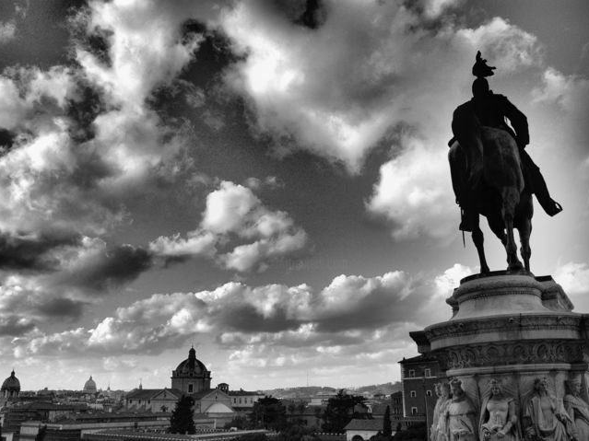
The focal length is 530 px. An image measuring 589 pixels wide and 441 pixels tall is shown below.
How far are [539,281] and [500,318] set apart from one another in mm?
1431

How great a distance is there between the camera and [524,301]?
596 centimetres

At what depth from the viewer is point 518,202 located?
6778 millimetres

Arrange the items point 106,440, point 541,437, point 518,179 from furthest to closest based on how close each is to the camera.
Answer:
point 106,440
point 518,179
point 541,437

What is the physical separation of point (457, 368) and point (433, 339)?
449 millimetres

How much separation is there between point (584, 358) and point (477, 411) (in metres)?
1.35

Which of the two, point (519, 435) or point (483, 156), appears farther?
point (483, 156)

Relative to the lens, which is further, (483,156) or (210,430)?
(210,430)

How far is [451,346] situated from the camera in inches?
234

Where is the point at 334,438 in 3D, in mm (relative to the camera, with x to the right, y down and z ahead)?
(5094, 28001, 68023)

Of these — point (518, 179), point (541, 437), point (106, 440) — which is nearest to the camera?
point (541, 437)

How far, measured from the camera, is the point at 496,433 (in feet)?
17.0

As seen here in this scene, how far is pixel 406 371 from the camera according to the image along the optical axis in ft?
216

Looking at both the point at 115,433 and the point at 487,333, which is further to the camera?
the point at 115,433

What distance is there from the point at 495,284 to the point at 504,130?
2250 millimetres

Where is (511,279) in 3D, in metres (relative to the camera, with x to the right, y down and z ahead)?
(2.52, 0.69, 6.15)

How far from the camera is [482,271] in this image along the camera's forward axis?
6828 millimetres

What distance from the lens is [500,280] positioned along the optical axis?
242 inches

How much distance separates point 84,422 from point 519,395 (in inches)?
3256

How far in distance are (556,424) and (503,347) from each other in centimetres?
87

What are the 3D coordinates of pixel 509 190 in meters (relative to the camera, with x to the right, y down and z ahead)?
(2.71, -0.38, 6.67)

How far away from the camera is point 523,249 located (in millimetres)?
7377

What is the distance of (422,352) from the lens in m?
7.46
